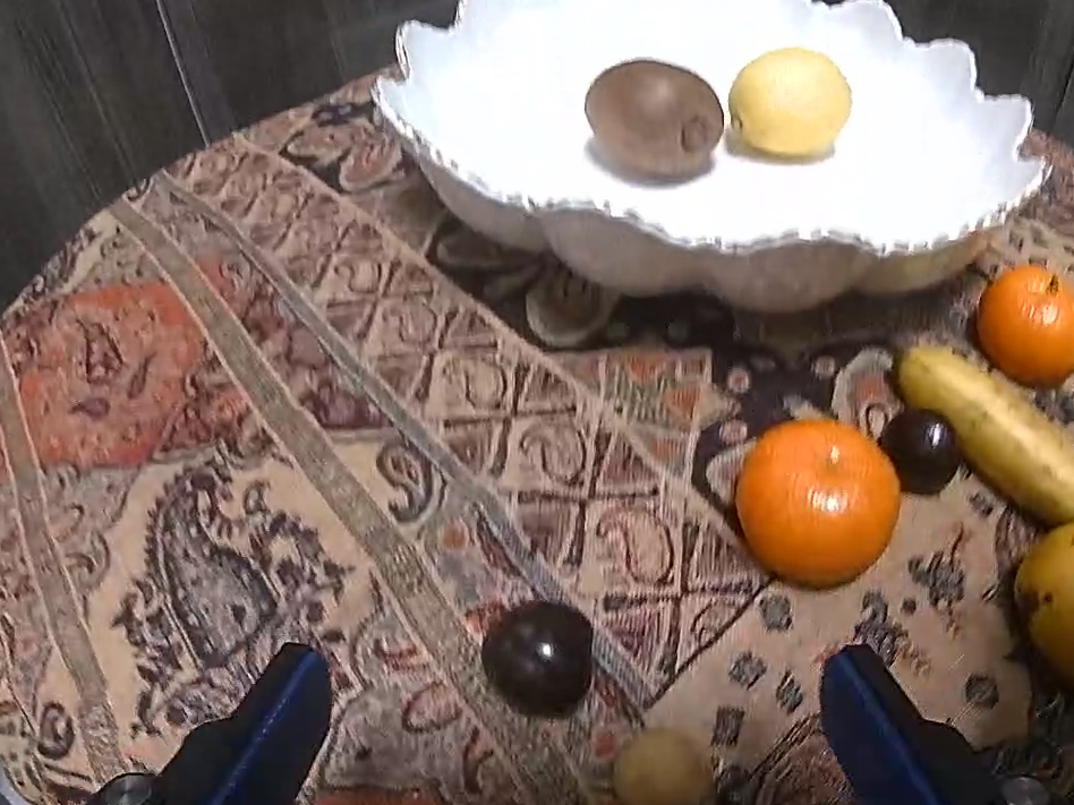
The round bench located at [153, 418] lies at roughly 23.0cm from the camera.
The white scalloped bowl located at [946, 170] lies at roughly 27.3cm from the camera.
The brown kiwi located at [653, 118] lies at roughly 26.1cm from the camera.
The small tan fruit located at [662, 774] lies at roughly 14.5cm from the camera.
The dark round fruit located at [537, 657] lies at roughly 16.0cm from the camera.
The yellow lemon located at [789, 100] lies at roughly 27.3cm from the camera.
